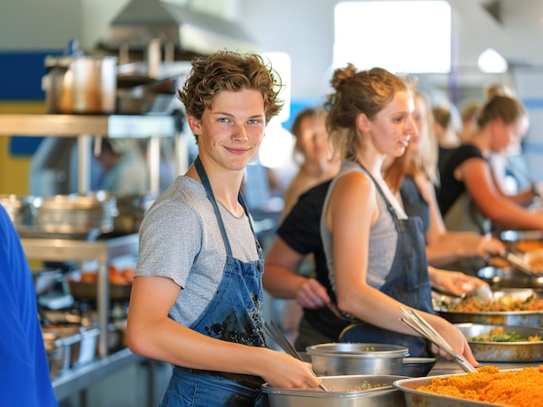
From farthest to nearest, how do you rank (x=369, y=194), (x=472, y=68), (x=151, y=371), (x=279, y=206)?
(x=472, y=68)
(x=279, y=206)
(x=151, y=371)
(x=369, y=194)

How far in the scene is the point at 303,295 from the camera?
9.02 feet

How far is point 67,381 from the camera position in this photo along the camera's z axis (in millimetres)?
3854

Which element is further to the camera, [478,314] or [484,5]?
[484,5]

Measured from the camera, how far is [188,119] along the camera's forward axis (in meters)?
1.99

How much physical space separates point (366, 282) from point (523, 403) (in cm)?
86

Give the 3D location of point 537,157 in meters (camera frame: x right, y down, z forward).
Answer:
(3.01, -0.52, 11.19)

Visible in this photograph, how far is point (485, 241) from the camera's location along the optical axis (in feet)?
12.2

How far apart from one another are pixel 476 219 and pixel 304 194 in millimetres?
2133

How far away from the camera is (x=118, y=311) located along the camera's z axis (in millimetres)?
4782

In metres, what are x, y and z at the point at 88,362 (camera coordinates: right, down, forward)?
(-0.77, 0.67, 4.14)

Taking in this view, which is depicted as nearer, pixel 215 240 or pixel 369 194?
pixel 215 240

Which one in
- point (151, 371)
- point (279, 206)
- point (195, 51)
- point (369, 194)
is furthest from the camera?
point (279, 206)

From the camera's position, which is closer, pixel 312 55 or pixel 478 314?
pixel 478 314

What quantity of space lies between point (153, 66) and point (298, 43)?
5670 millimetres

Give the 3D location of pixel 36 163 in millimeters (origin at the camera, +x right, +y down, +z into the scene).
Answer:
(-1753, -302, 7391)

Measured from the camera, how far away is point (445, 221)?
5058 mm

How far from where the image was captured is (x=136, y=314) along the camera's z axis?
5.86 ft

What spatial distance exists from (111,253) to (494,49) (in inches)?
301

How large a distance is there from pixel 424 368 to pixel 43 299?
272 cm

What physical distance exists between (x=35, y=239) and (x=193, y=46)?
11.6ft

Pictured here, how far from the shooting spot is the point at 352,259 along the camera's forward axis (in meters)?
2.40

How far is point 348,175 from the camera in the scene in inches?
101
